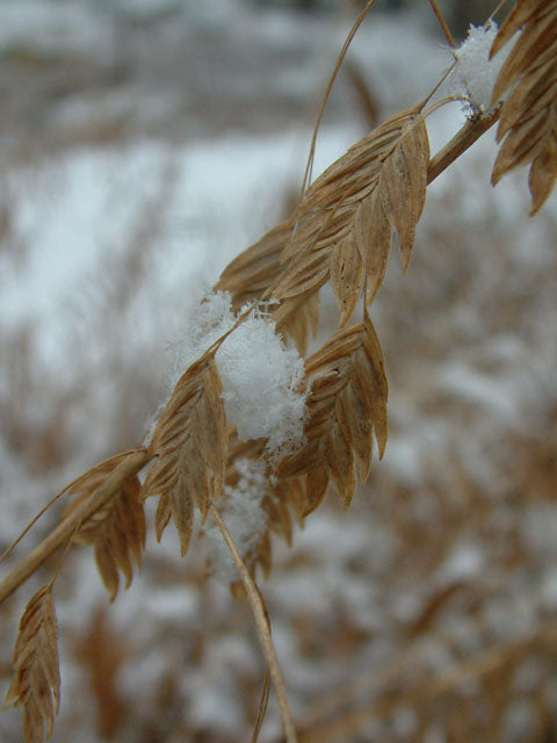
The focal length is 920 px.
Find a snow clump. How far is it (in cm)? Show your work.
Pixel: (252, 373)
Opposite edges: (205, 295), (297, 446)
Apparent size = √((297 - 205)² + (446 - 295)²) = 177 px
True size ≈ 2.1 cm
Depth = focal length × true size / apparent size = 920 × 2.1 / 177 = 10.9 cm
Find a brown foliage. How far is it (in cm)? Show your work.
Pixel: (188, 449)
Opposite edges: (181, 552), (204, 359)
Apparent size = √((204 - 181)² + (552 - 359)²) = 194 px
True size ≈ 2.2 cm
Depth = focal length × true size / apparent size = 920 × 2.2 / 194 = 10.4 cm
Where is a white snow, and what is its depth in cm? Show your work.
Pixel: (476, 70)
Opposite edges: (470, 116), (482, 26)
Apparent size = √((482 - 470)² + (116 - 26)²) = 91 px
True size ≈ 1.0 cm
Depth = focal length × true size / apparent size = 920 × 1.0 / 91 = 10.1 cm
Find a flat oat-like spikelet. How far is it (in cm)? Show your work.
Pixel: (359, 214)
Opposite edges: (289, 300), (421, 116)
Apparent size = √((421 - 289)² + (300 - 116)²) = 226 px
True size ≈ 2.5 cm
Depth = focal length × true size / apparent size = 920 × 2.5 / 226 = 10.2 cm
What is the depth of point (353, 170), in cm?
10.4
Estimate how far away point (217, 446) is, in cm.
10.2
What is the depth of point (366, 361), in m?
0.106
